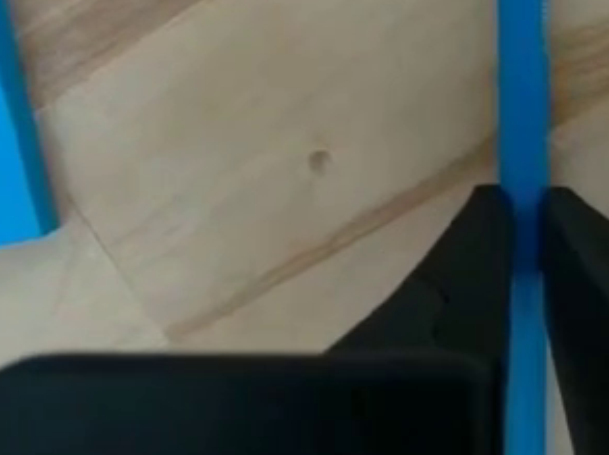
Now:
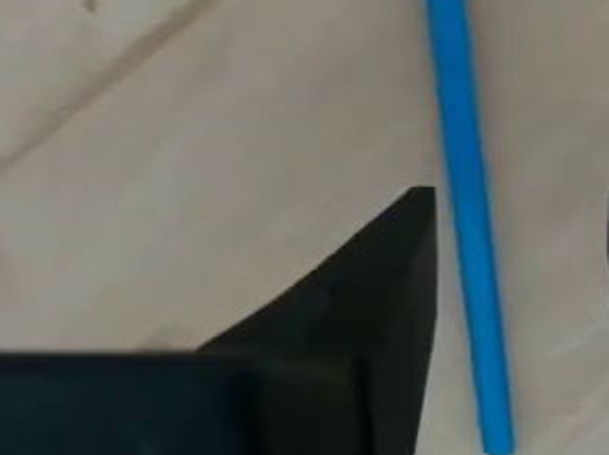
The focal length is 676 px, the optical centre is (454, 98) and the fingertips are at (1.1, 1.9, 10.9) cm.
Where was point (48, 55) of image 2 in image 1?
[260, 213]
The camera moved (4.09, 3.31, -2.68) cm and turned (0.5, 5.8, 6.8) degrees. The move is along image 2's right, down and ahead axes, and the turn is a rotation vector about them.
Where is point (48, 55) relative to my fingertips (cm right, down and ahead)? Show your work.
Match in image 1: (260, 213)
Lens distortion: small
With the camera's turn undone = (260, 213) rotated by (-0.5, -5.8, -6.8) degrees = (199, 250)
Parallax in y = 250 - 55 = 195 px
Pixels from centre = 250 - 98 = 152 px
Depth = (focal length × move down - pixels from centre × move ahead) / parallax = (676 × 3.31 - 152 × (-2.68)) / 195 = (2237.56 - (-407.36)) / 195 = 2644.92 / 195 = 13.6 cm
Right of the camera = (x - centre x) × depth / focal length = (48 - 454) × 13.6 / 676 = -8.2 cm
Down from the camera = (y - centre y) × depth / focal length = (55 - 98) × 13.6 / 676 = -0.9 cm
Offset = (right, down, depth) - fingertips = (-8.2, -0.9, 13.6) - (1.1, 1.9, 10.9) = (-9.3, -2.8, 2.7) cm
Between the fingers? no
